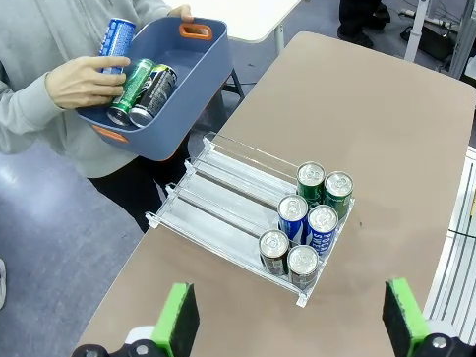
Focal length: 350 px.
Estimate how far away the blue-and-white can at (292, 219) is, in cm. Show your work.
True span ≈ 4.5 cm
Opposite edges: (279, 219), (306, 219)
Span in the image = 306 - 279 = 27 px
Depth = focal length · true span / span in the image = 350 · 4.5 / 27 = 58.3 cm
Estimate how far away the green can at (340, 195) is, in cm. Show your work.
True span ≈ 4.5 cm
Opposite edges: (326, 195), (351, 195)
Span in the image = 351 - 326 = 25 px
Depth = focal length · true span / span in the image = 350 · 4.5 / 25 = 63.0 cm
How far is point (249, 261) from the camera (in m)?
0.692
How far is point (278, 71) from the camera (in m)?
0.987
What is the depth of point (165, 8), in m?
0.697
